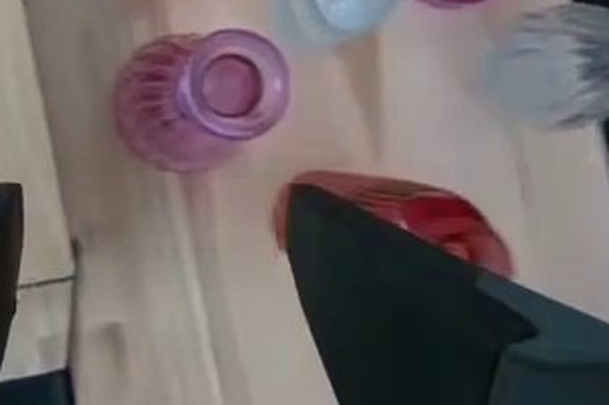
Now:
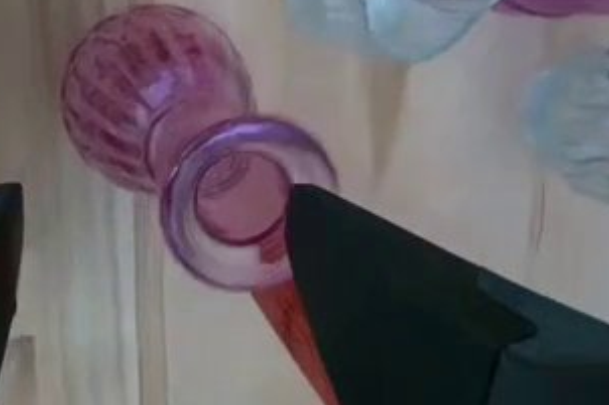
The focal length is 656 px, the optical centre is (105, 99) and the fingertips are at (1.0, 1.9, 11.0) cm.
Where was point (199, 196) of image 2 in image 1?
[199, 89]
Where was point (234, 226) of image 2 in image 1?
[223, 101]
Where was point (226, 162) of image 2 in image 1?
[215, 67]
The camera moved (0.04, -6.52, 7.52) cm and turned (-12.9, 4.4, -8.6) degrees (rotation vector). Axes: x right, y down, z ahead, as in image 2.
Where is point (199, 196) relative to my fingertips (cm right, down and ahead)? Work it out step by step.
Same point in image 1: (199, 89)
Lens distortion: small
Corrected for the turn = (199, 89) rotated by (12.9, -4.4, 8.6) degrees = (162, -50)
Disparity in y = -50 − 196 = -246 px
Pixels from centre = -50 − 99 = -149 px
Depth = (focal length × move down − pixels from centre × move ahead) ÷ disparity = (656 × (-6.52) − (-149) × 7.52) ÷ (-246) = (-4277.12 − (-1120.48)) ÷ (-246) = -3156.64 ÷ (-246) = 12.8 cm
Right of the camera = (x − centre x) × depth ÷ focal length = (199 − 105) × 12.8 ÷ 656 = 1.8 cm
Down from the camera = (y − centre y) × depth ÷ focal length = (196 − 99) × 12.8 ÷ 656 = 1.9 cm
Offset = (right, down, depth) − fingertips = (1.8, 1.9, 12.8) − (1.0, 1.9, 11.0) = (0.8, 0.0, 1.8) cm
Between the fingers? no
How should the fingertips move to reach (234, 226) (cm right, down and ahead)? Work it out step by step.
Same point in image 1: (223, 101)
Lens distortion: small
Corrected for the turn = (223, 101) rotated by (12.9, -4.4, 8.6) degrees = (183, -34)
Disparity in y = -34 − 226 = -260 px
Pixels from centre = -34 − 99 = -133 px
Depth = (focal length × move down − pixels from centre × move ahead) ÷ disparity = (656 × (-6.52) − (-133) × 7.52) ÷ (-260) = (-4277.12 − (-1000.16)) ÷ (-260) = -3276.96 ÷ (-260) = 12.6 cm
Right of the camera = (x − centre x) × depth ÷ focal length = (234 − 105) × 12.6 ÷ 656 = 2.5 cm
Down from the camera = (y − centre y) × depth ÷ focal length = (226 − 99) × 12.6 ÷ 656 = 2.4 cm
Offset = (right, down, depth) − fingertips = (2.5, 2.4, 12.6) − (1.0, 1.9, 11.0) = (1.5, 0.5, 1.6) cm
Between the fingers? maybe
